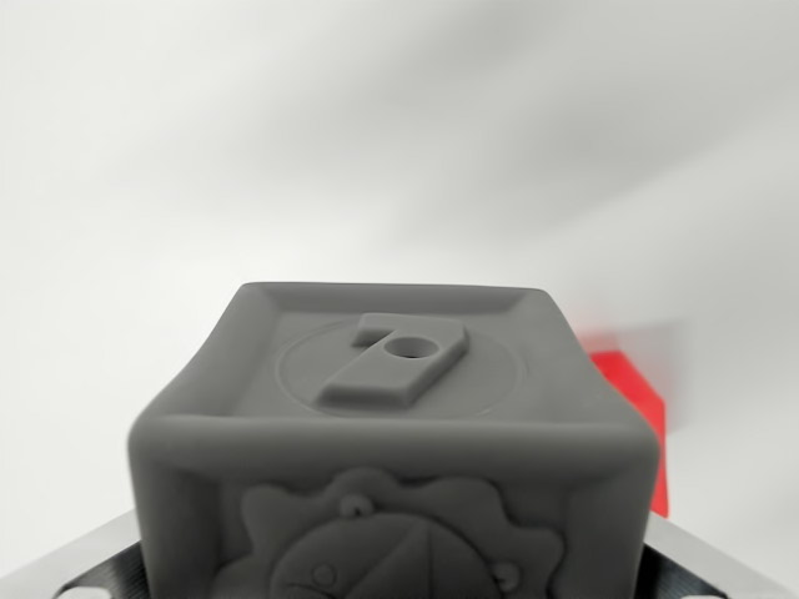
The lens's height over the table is 0.27 m.
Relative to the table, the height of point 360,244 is 0.00 m.
